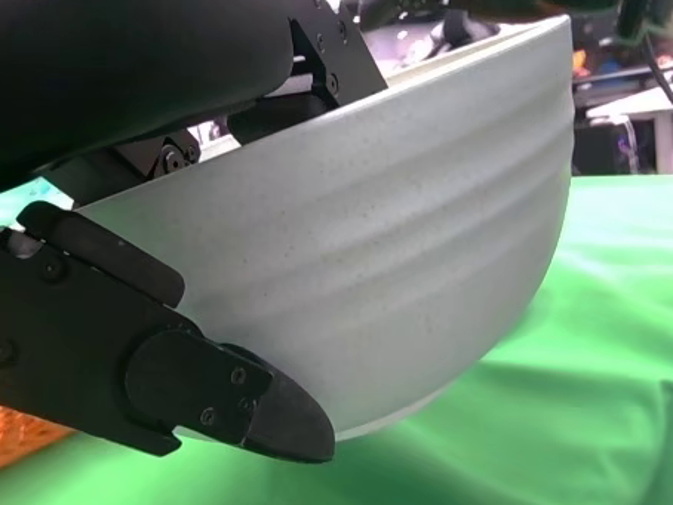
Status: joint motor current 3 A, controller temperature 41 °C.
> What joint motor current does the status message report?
The reported joint motor current is 3 A.
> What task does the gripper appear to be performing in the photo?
Grasping a bowl.
> How far away does pixel (612,209) sit from the point where this was shot? Measure in mm. Return JSON.
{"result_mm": 625}
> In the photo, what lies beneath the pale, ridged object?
A green cloth.
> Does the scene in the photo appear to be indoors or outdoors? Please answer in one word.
Indoors
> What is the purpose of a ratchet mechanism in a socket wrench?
It allows the wrench to turn a fastener in one direction while moving freely in the other, so the tool need not be repositioned after each stroke.
